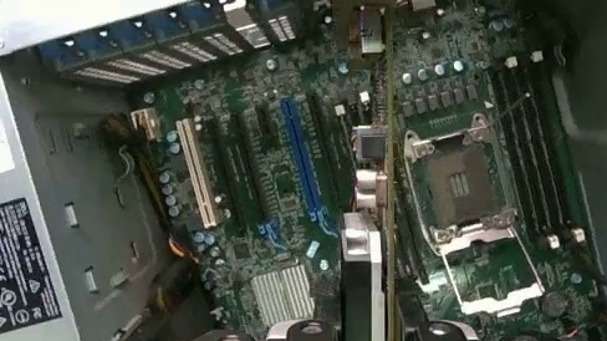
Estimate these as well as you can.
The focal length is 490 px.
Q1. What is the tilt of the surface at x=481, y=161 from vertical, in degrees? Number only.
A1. 83

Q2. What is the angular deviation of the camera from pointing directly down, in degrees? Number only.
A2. 5

